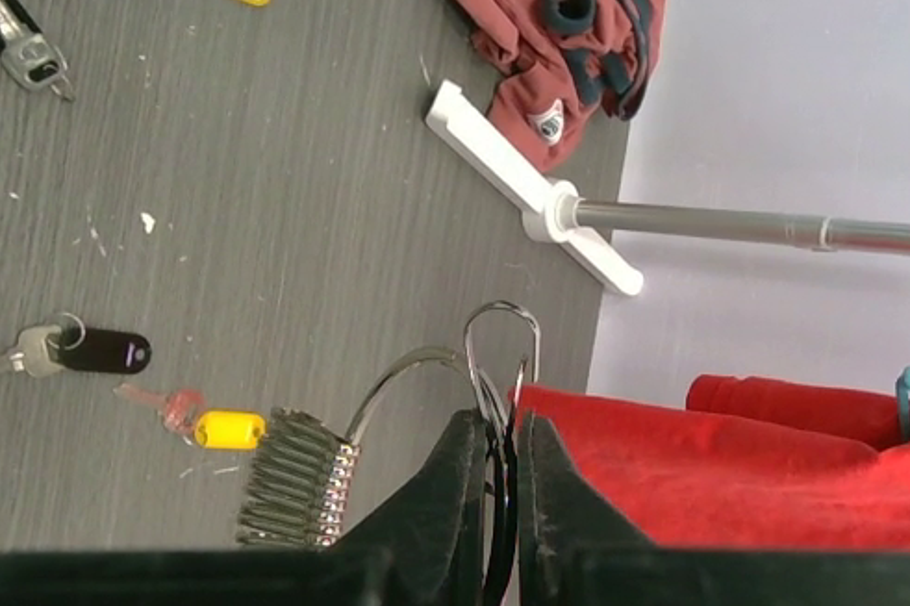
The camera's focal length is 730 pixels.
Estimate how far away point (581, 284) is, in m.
0.760
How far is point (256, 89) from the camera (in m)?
0.422
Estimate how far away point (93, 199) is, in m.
0.356
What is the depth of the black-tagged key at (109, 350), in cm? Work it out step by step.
Real size ~ 4.5 cm
Edge pixels: (58, 347), (151, 354)
Size in the image = sqrt((151 - 58)**2 + (354 - 347)**2) = 93 px
Distance from the camera = focal length * real size / size in the image = 730 * 4.5 / 93 = 35.3 cm
